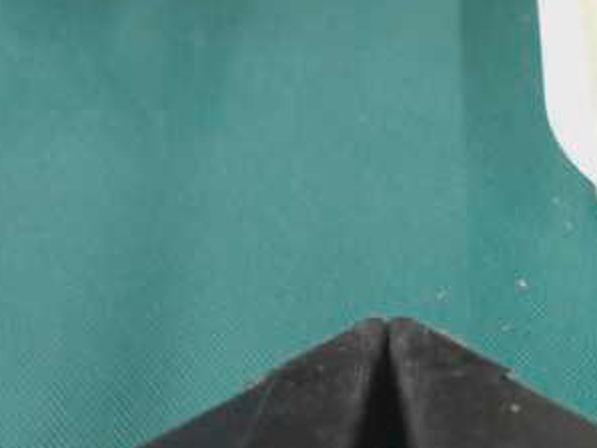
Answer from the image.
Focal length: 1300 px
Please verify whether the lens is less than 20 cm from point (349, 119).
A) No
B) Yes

A) No

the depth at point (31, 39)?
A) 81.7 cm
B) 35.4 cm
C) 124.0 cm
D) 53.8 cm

B) 35.4 cm

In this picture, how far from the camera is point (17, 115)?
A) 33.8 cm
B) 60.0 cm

A) 33.8 cm

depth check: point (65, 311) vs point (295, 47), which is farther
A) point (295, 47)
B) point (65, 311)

A) point (295, 47)

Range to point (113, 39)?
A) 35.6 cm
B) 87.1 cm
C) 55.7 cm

A) 35.6 cm

